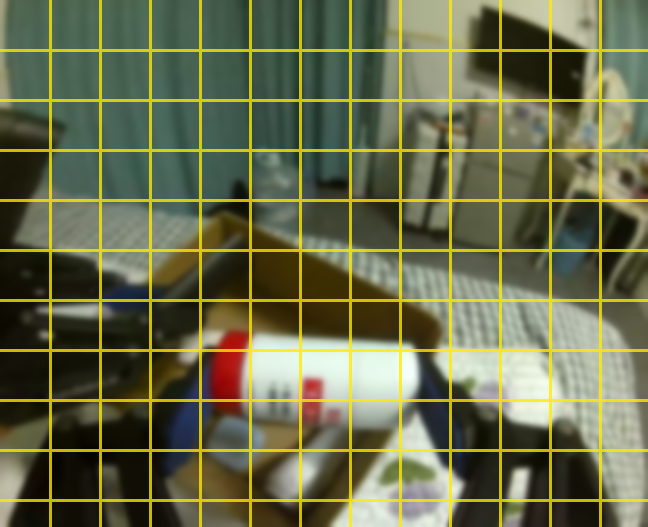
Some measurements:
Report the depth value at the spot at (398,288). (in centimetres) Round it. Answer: roughly 36 cm
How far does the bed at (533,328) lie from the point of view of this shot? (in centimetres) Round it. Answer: roughly 31 cm
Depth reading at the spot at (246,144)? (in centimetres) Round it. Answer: roughly 199 cm
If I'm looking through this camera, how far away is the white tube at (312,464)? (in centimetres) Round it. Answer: roughly 19 cm
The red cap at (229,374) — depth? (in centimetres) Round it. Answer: roughly 10 cm
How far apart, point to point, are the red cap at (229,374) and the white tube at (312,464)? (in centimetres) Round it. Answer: roughly 15 cm
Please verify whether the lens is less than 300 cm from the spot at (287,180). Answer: yes
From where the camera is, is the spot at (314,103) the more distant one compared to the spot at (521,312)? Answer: yes
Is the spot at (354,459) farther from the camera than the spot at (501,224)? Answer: no
